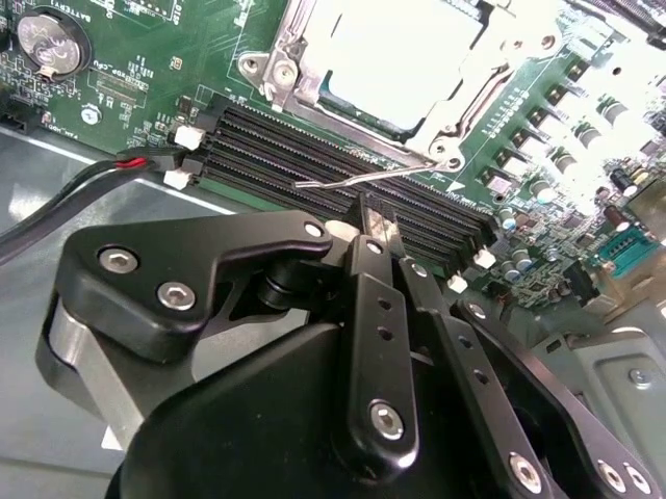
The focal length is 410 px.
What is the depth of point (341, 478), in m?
0.060
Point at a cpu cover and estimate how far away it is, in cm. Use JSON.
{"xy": [390, 62], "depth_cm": 14.6}
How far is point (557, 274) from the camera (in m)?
0.231
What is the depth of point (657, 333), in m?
0.191
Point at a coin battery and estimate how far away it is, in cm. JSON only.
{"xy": [47, 43], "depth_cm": 14.3}
